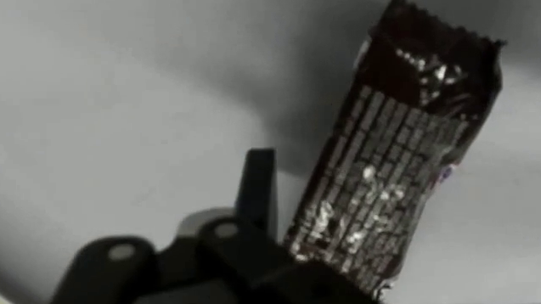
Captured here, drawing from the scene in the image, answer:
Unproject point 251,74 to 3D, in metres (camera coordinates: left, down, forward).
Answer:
(0.005, -0.020, 0.162)

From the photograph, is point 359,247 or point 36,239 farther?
point 36,239

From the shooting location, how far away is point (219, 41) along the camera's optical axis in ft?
0.519

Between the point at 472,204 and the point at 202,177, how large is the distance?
77mm

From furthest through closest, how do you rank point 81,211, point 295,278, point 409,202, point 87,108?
point 81,211, point 87,108, point 409,202, point 295,278

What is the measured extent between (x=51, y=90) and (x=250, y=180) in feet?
0.231

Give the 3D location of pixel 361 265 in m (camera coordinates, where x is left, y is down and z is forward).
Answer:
(-0.023, 0.028, 0.155)

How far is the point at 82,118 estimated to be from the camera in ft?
0.587

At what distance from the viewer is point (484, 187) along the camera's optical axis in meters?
0.167

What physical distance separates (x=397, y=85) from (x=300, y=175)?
0.056m

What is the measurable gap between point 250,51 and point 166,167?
0.046 m

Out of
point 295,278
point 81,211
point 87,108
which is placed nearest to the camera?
point 295,278

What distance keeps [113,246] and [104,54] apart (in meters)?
0.070

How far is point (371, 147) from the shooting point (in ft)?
0.445

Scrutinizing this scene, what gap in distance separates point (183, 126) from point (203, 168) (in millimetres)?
14

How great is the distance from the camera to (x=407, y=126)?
0.131 meters

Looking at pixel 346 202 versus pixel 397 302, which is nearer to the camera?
pixel 346 202

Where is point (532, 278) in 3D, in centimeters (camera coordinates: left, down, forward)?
(-7.7, 3.7, 18.0)

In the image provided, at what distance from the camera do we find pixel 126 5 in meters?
0.158

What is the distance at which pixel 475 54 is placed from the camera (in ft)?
0.409

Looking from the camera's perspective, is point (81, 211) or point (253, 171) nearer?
point (253, 171)

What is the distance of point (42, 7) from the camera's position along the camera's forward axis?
0.534 ft

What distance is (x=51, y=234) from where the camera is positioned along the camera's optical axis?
205 mm
